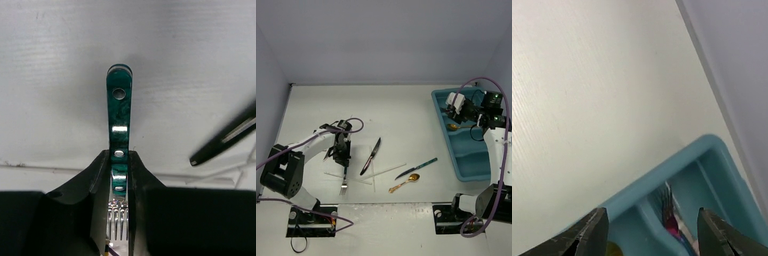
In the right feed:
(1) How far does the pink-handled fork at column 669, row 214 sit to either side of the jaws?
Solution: right by 2.5 cm
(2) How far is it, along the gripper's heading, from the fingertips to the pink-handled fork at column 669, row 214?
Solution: 16.0 cm
